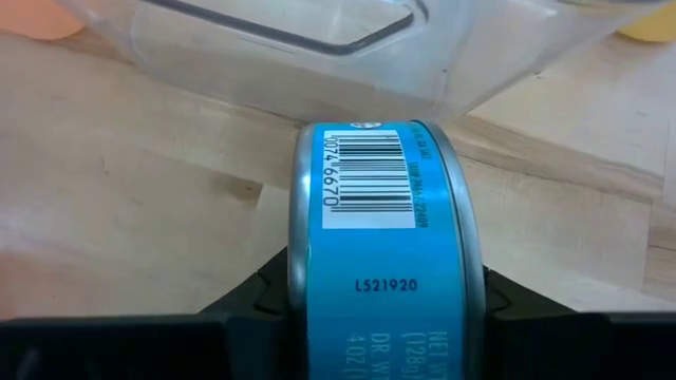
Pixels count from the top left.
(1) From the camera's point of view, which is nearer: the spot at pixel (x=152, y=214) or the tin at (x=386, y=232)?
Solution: The tin at (x=386, y=232)
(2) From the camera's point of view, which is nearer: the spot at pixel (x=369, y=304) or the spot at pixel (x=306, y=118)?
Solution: The spot at pixel (x=369, y=304)
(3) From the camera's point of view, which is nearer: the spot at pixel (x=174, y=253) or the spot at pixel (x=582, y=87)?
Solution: The spot at pixel (x=174, y=253)
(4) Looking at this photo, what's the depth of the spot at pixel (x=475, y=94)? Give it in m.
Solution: About 0.161 metres
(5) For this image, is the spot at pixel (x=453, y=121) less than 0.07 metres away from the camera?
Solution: No
